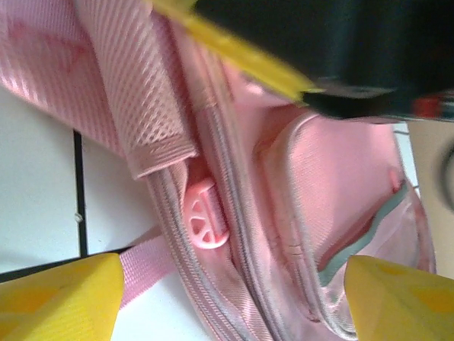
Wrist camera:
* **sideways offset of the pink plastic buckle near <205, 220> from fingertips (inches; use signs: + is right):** -0.5
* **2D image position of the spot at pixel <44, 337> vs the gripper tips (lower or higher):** lower
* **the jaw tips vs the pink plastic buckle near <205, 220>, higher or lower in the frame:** lower
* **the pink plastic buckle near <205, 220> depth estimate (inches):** 5.6
